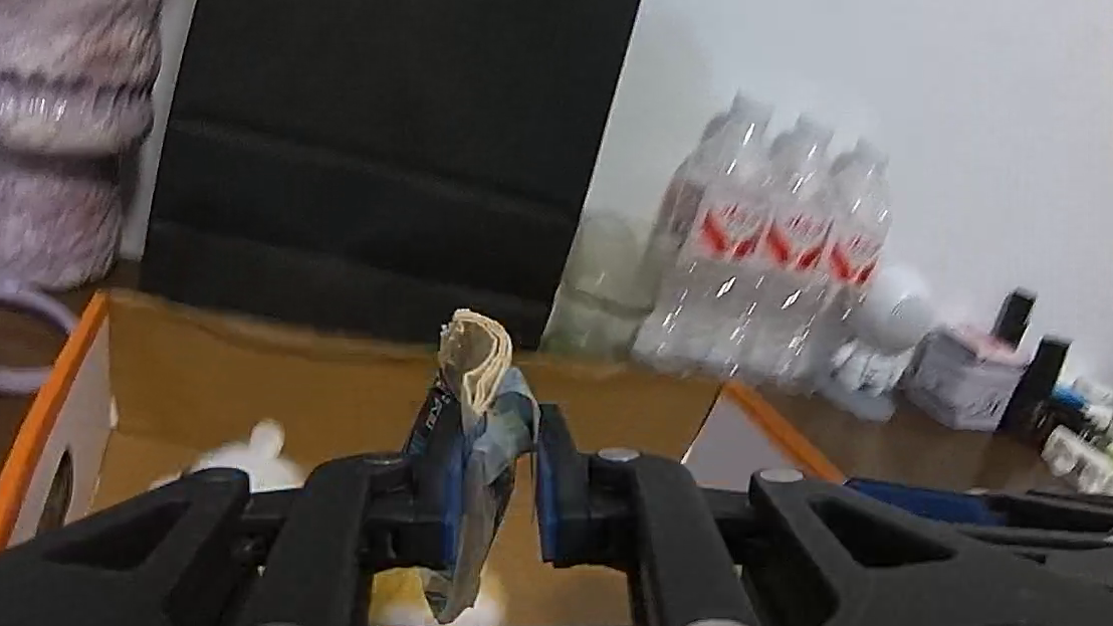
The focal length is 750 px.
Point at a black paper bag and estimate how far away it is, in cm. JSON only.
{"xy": [407, 42], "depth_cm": 42.3}
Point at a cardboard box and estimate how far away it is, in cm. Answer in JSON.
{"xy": [151, 382], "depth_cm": 31.7}
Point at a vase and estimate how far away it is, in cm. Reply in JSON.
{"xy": [66, 37], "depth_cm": 36.9}
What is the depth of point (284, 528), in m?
0.080
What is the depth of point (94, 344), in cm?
27.8
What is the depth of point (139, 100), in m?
0.430
